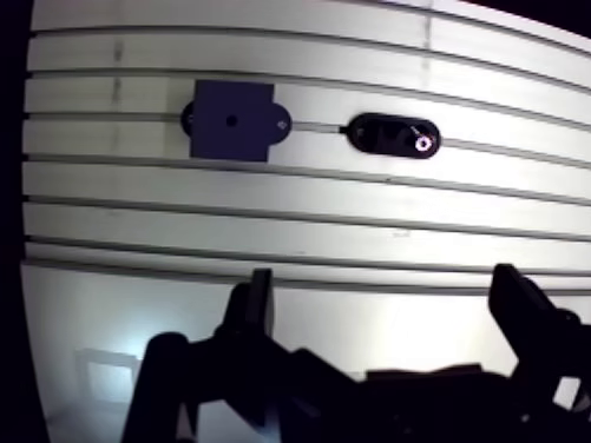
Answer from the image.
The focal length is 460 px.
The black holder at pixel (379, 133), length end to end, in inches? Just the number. 4.5
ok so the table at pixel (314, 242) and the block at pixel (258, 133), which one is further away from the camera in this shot table
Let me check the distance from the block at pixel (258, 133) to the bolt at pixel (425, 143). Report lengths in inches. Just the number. 6.7
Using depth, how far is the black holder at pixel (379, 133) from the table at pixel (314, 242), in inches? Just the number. 5.5
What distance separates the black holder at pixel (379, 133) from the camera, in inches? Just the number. 18.9
